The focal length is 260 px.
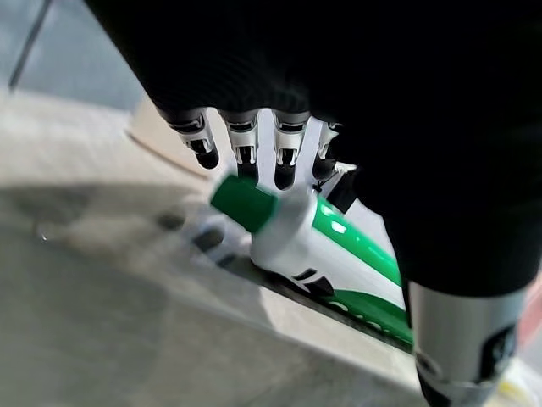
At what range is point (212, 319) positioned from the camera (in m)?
0.10

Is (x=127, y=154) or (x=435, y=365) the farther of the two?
(x=127, y=154)

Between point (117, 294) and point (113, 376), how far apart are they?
0.03 meters

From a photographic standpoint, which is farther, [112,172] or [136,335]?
[112,172]

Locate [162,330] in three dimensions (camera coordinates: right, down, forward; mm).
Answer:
(-38, 37, 89)

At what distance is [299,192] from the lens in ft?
0.44

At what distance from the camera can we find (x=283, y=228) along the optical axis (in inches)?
5.02

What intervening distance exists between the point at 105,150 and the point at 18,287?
0.09m

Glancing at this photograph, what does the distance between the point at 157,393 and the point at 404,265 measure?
0.09 meters

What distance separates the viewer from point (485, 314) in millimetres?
63

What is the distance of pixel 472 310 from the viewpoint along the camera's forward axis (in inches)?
2.50

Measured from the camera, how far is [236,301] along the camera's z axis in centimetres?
11.3

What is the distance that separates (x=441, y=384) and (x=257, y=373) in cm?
6.4

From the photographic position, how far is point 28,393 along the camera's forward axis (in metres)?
0.07

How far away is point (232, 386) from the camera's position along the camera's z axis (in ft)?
0.33

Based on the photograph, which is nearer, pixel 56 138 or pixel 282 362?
pixel 282 362

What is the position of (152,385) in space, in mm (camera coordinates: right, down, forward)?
(-40, 54, 87)

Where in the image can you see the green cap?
[244, 203]
